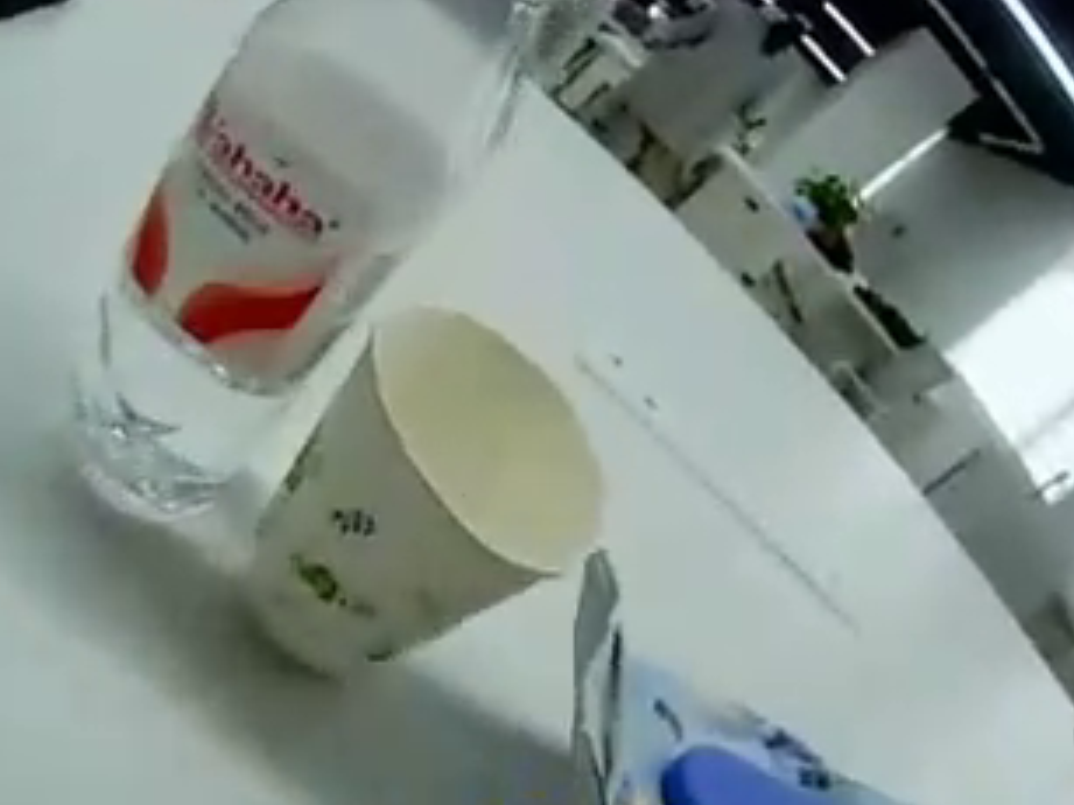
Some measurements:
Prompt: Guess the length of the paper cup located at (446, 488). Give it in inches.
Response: 3.6 in.

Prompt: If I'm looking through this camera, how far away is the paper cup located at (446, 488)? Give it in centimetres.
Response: 13.9 cm.

